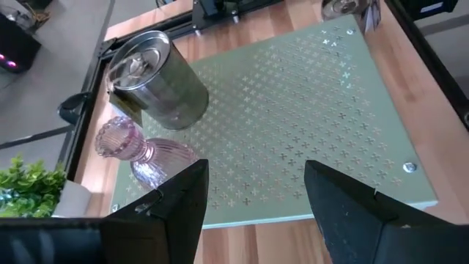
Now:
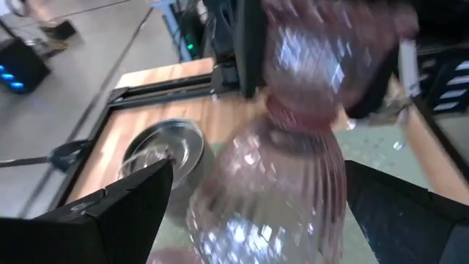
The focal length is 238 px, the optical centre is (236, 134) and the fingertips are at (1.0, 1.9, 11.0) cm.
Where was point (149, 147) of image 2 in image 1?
[127, 57]
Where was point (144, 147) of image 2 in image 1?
[124, 58]
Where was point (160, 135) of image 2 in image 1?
[136, 49]
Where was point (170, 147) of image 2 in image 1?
[144, 54]
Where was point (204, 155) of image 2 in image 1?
[170, 55]
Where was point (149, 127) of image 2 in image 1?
[127, 44]
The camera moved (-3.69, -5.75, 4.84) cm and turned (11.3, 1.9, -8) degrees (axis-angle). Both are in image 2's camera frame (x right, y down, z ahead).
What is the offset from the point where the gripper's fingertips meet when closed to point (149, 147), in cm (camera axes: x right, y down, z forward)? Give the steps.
Same point in image 1: (127, 57)
Lens distortion: small
Without the rotation = (127, 57) rotated by (-11.3, -1.9, 8) degrees = (131, 91)
Parallax in y = 91 − 147 = -56 px
Pixels from centre = 91 − 134 = -43 px
Depth = (focal length × move down − pixels from centre × move ahead) / parallax = (238 × (-5.75) − (-43) × 4.84) / (-56) = (-1368.5 − (-208.12)) / (-56) = -1160.38 / (-56) = 20.7 cm
Right of the camera = (x − centre x) × depth / focal length = (149 − 236) × 20.7 / 238 = -7.6 cm
Down from the camera = (y − centre y) × depth / focal length = (147 − 134) × 20.7 / 238 = 1.1 cm
Offset = (right, down, depth) − fingertips = (-7.6, 1.1, 20.7) − (1.0, 1.9, 11.0) = (-8.6, -0.8, 9.7) cm
Between the fingers? no
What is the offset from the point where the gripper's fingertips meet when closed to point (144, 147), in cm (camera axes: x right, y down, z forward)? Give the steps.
Same point in image 1: (124, 58)
Lens distortion: small
Without the rotation = (124, 58) rotated by (-11.3, -1.9, 8) degrees = (128, 92)
Parallax in y = 92 − 147 = -55 px
Pixels from centre = 92 − 134 = -42 px
Depth = (focal length × move down − pixels from centre × move ahead) / parallax = (238 × (-5.75) − (-42) × 4.84) / (-55) = (-1368.5 − (-203.28)) / (-55) = -1165.22 / (-55) = 21.2 cm
Right of the camera = (x − centre x) × depth / focal length = (144 − 236) × 21.2 / 238 = -8.2 cm
Down from the camera = (y − centre y) × depth / focal length = (147 − 134) × 21.2 / 238 = 1.2 cm
Offset = (right, down, depth) − fingertips = (-8.2, 1.2, 21.2) − (1.0, 1.9, 11.0) = (-9.2, -0.7, 10.2) cm
Between the fingers? no
